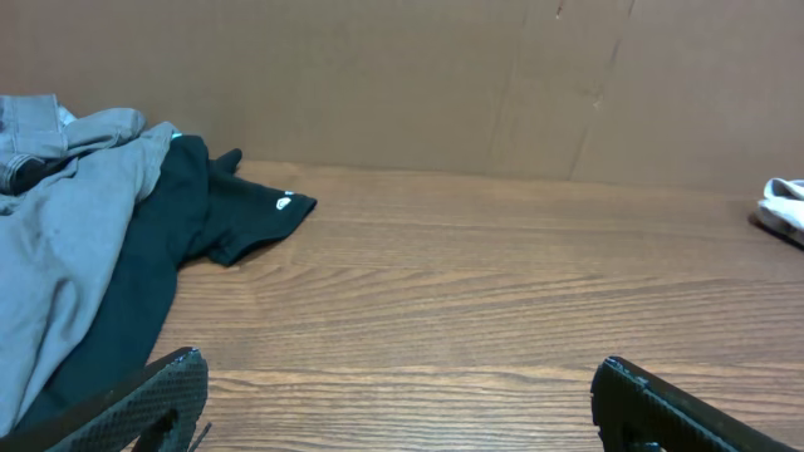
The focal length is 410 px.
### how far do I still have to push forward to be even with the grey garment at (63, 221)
approximately 22.4 cm

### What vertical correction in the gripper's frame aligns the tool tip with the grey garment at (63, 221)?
6.8 cm down

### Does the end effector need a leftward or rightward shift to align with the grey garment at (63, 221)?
left

